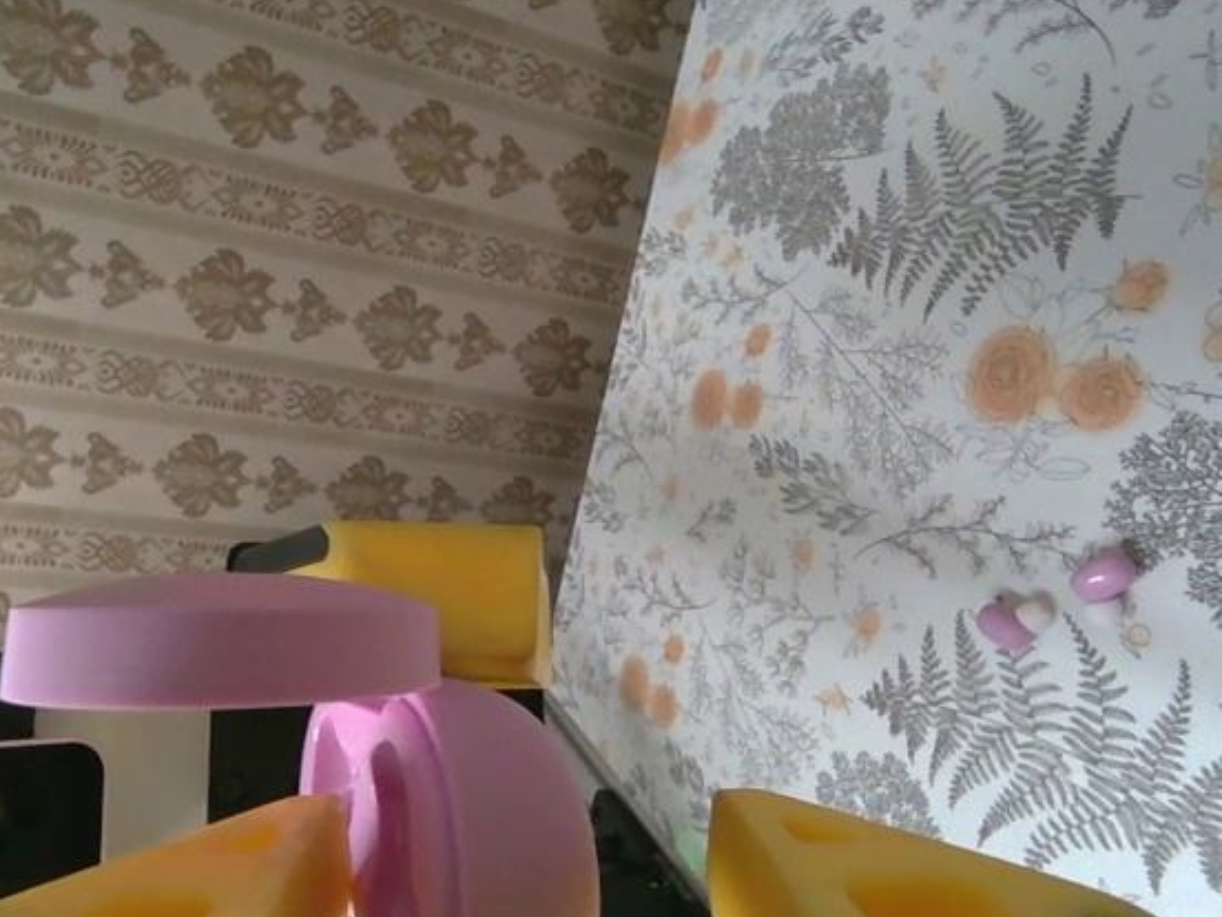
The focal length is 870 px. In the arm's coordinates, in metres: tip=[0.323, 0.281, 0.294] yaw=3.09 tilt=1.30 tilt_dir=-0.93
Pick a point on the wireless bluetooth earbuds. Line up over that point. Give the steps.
Wireless bluetooth earbuds: at (1012, 621)
Where the gripper would land: (530, 831)
Error right in the image ≈ -0.133 m, ignoring height (the point only appears right of the landing spot because of the viewpoint)
Error up in the image ≈ 0.080 m
Image right, in the arm's axes = (cos(yaw), sin(yaw)) = (cos(3.09), sin(3.09)) = (-0.999, 0.052)
Image up, in the arm's axes = (-sin(yaw), cos(yaw)) = (-0.052, -0.999)
Move = error right × image right + error up × image up = -0.133 × (-0.999, 0.052) + 0.080 × (-0.052, -0.999) = (0.129, -0.087) m
New position = tip + move = (0.323, 0.281) + (0.129, -0.087) = (0.452, 0.194) m
Length of the move = √(0.129² + (-0.087)²) = 0.156 m
Lined up to begin with (within 0.02 m)? 0.156 ≥ 0.02, so no
